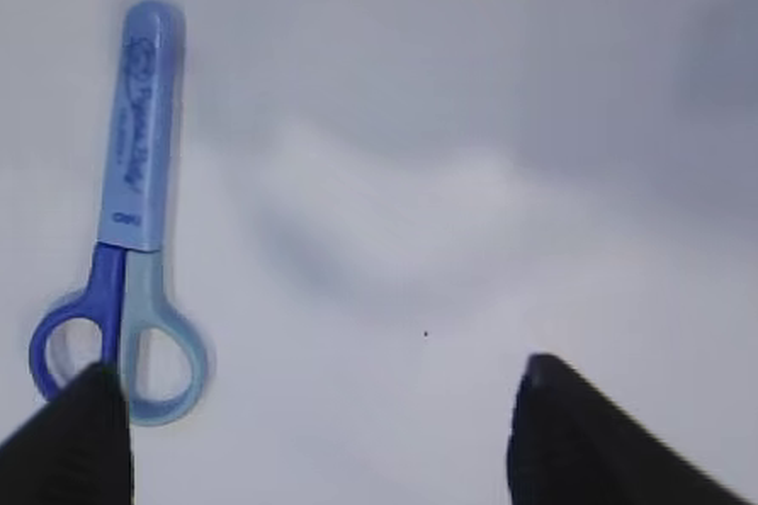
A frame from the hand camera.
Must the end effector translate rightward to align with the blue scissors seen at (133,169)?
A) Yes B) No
B
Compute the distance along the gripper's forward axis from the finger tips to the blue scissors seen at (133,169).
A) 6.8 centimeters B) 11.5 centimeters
B
